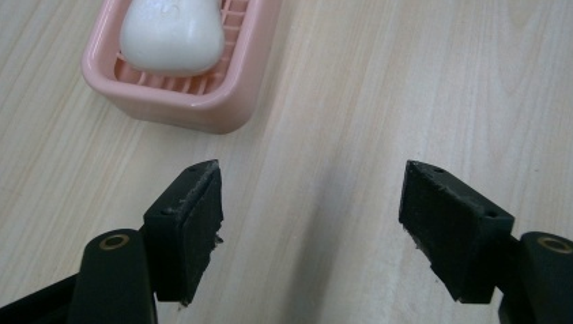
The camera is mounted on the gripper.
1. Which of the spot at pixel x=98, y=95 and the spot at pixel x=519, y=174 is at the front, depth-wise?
the spot at pixel x=519, y=174
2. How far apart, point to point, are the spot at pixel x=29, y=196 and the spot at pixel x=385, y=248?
20 cm
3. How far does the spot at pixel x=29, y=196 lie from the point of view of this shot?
17 cm
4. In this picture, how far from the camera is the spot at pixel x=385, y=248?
15 cm
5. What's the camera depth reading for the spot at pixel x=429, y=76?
17 cm
